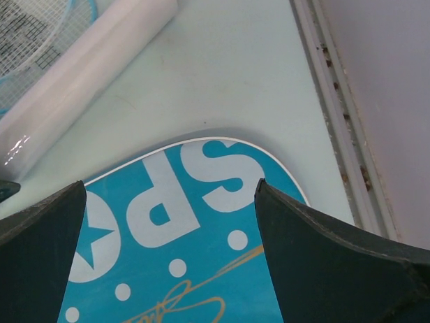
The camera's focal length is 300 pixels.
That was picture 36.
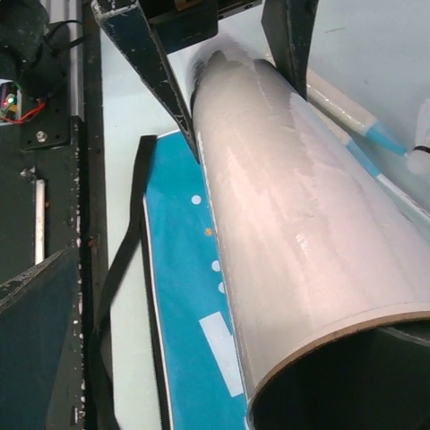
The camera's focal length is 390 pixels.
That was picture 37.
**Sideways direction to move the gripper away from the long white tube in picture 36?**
Right.

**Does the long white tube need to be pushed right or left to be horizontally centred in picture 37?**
Left.

